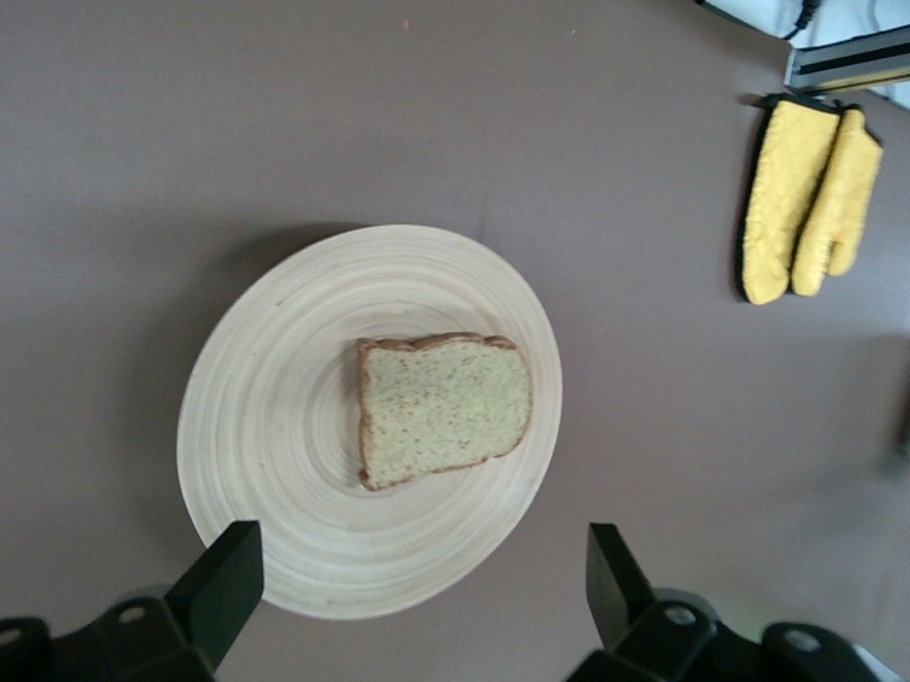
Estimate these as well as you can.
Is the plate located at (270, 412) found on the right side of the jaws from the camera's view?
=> No.
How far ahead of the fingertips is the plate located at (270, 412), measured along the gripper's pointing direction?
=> 8.7in.
